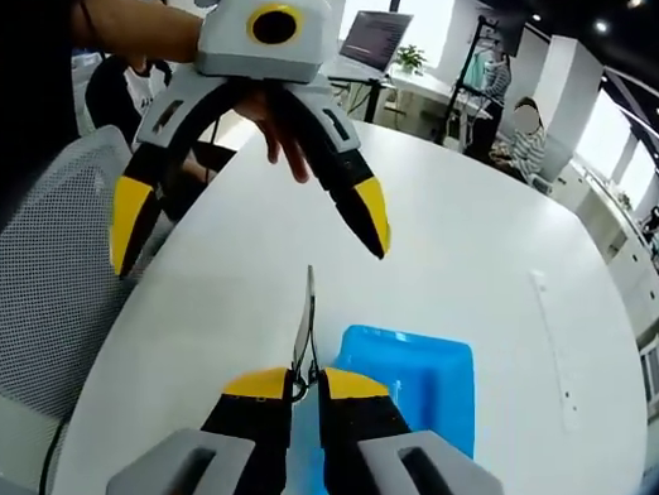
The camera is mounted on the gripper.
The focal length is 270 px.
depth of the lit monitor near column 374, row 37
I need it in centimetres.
roughly 67.8 cm

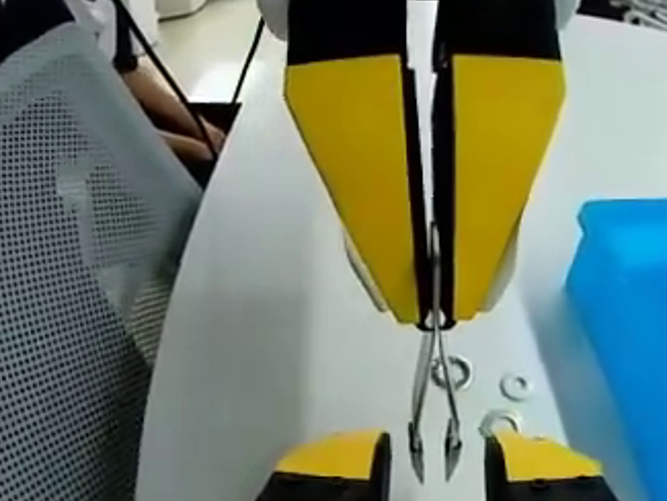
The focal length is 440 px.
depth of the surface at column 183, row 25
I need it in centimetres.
roughly 334.5 cm

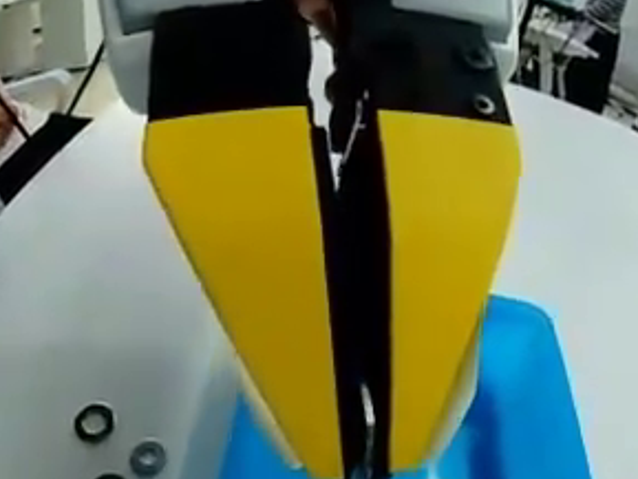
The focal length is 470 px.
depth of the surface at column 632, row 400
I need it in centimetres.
roughly 21.9 cm

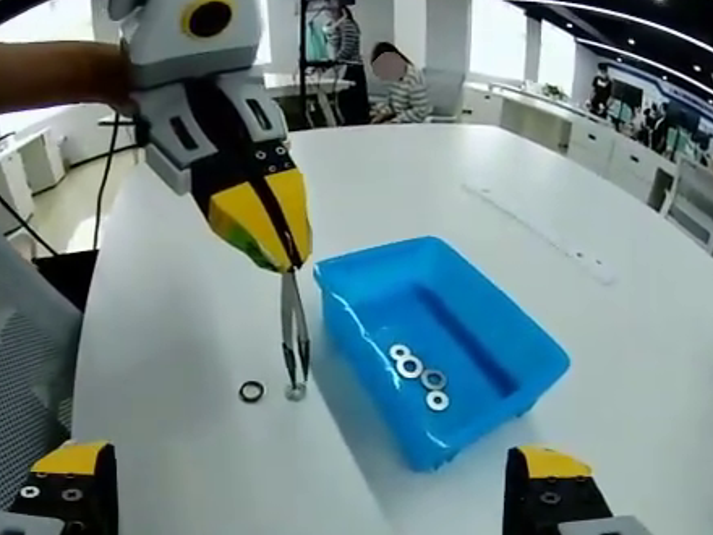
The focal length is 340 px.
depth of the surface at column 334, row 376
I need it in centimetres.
roughly 24.0 cm

